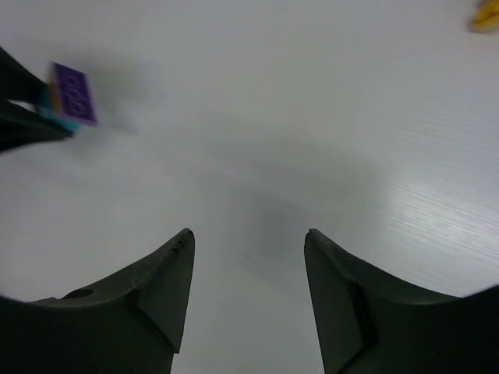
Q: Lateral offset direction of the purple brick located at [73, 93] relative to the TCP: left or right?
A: left
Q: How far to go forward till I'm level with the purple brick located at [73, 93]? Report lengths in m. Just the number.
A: 0.179
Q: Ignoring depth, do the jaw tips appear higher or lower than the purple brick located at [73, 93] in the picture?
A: lower
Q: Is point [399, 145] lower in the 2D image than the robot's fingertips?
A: no
